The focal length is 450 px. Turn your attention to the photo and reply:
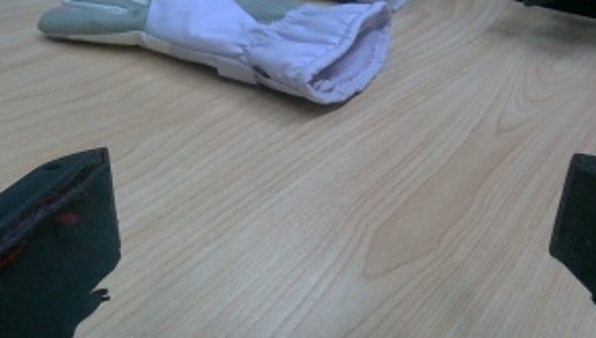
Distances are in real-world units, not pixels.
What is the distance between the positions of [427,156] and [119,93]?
0.593 feet

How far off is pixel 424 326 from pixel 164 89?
20.1cm

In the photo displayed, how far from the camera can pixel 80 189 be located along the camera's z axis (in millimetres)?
76

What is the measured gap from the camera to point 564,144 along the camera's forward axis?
0.236 metres

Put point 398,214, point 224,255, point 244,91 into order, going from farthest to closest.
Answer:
point 244,91 → point 398,214 → point 224,255

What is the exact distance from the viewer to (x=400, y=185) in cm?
20.5

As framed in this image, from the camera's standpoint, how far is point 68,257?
73 millimetres

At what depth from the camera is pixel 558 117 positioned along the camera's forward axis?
0.846 feet

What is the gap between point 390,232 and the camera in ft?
0.596

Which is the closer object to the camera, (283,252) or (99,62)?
(283,252)

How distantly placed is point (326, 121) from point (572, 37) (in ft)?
0.800

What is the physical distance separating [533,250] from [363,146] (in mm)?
90

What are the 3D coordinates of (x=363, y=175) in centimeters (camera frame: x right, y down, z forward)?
(3.1, 0.3, 21.1)

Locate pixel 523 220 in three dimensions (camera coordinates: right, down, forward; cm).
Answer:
(9.6, 2.2, 19.0)

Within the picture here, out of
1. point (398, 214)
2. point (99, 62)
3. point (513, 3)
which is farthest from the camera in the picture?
point (513, 3)

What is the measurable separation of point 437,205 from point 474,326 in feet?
0.193

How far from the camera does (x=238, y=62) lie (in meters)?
0.258

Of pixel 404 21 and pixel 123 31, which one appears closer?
pixel 123 31

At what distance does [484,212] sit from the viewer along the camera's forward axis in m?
0.193

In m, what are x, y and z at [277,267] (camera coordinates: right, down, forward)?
(-0.008, 0.036, 0.166)

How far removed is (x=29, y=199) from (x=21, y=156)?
0.172 meters

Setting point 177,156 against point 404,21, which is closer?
point 177,156

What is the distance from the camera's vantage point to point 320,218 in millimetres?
187
